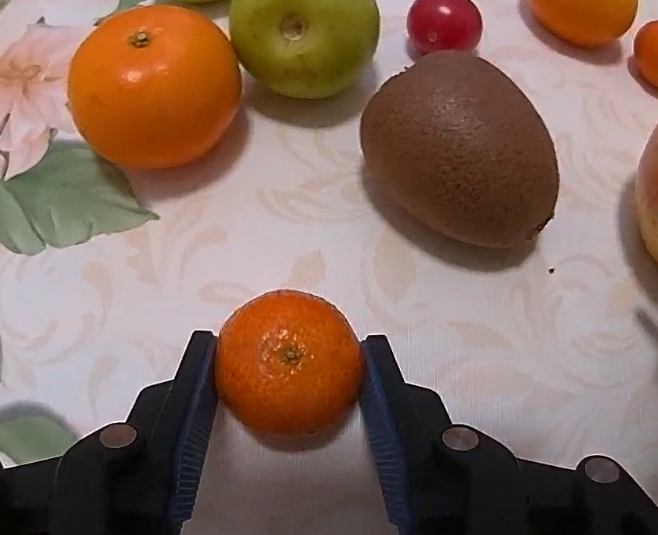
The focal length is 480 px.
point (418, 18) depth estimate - 16.7 cm
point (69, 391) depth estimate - 12.3 cm
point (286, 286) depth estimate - 14.0 cm
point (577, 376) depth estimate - 13.0 cm
